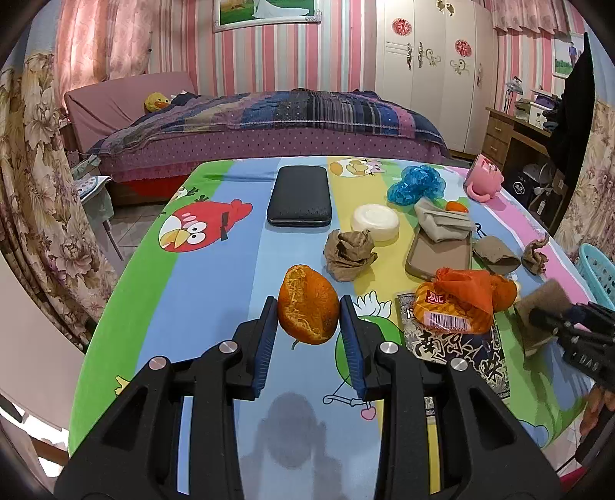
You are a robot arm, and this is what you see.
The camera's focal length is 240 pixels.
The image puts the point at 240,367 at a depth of 6.8 centimetres.
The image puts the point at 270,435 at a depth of 11.6 centimetres.
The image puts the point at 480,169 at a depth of 34.3 centimetres.
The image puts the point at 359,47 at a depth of 208.3 centimetres.
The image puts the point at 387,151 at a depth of 103.8 centimetres.
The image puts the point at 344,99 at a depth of 114.8 centimetres.
